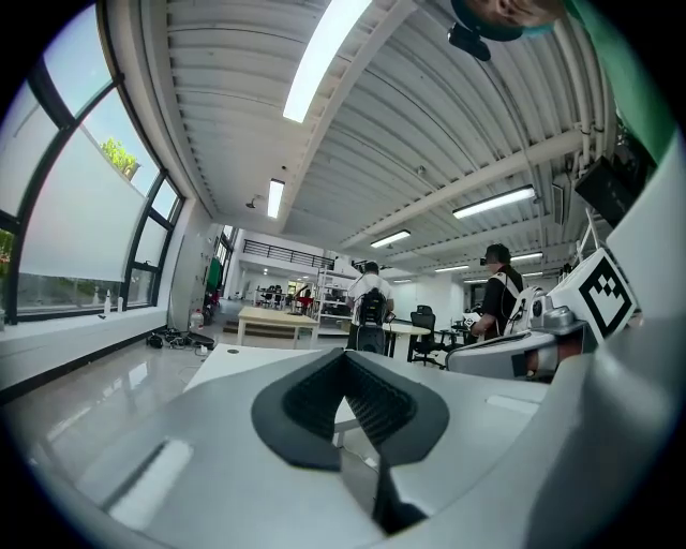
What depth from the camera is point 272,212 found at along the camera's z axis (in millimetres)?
2723

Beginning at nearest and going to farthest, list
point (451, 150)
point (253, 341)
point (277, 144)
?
point (451, 150)
point (277, 144)
point (253, 341)

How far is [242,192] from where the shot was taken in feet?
8.724

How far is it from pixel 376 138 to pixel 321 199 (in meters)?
1.559

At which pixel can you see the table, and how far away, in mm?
(232, 360), 534 mm

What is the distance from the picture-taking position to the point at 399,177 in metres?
2.018

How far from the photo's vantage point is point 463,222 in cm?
273.6

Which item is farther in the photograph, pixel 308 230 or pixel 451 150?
pixel 308 230

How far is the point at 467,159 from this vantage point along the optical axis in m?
1.413

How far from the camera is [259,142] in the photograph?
5.162 ft

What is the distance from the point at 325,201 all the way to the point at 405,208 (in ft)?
4.846

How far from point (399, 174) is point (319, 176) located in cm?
115.4

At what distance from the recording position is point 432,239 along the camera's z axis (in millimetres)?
3790

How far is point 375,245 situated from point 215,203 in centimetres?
390.7

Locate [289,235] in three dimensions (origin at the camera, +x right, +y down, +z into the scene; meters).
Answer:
(-1.418, -1.013, 4.255)

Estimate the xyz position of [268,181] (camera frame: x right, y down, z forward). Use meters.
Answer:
(-1.223, -1.517, 2.362)

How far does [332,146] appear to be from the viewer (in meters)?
1.658

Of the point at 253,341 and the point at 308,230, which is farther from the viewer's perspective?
the point at 308,230
